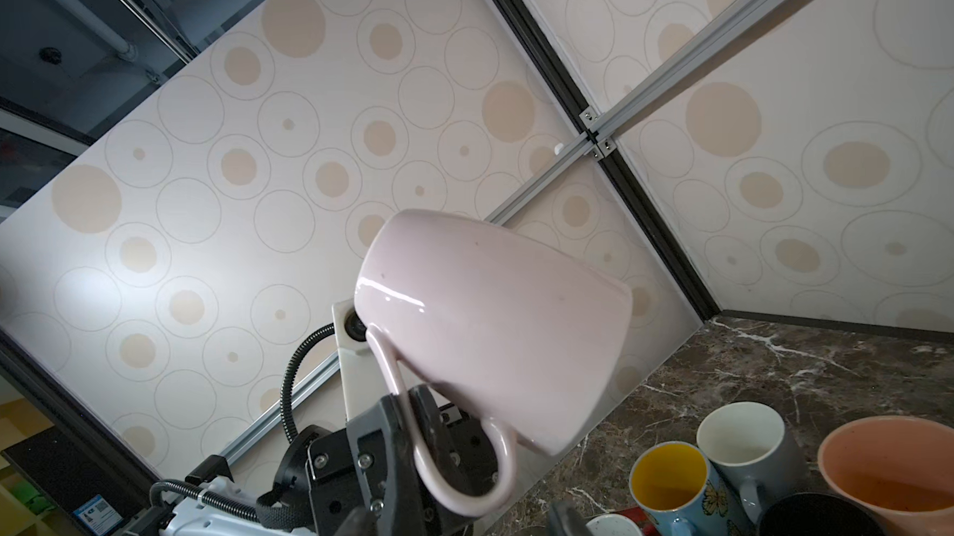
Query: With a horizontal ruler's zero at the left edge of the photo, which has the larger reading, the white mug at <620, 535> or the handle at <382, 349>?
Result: the white mug
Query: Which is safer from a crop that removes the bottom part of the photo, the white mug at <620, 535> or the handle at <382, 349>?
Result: the handle
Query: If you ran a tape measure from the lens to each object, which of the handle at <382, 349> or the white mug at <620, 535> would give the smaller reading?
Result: the handle
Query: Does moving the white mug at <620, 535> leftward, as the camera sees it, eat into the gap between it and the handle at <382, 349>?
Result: yes
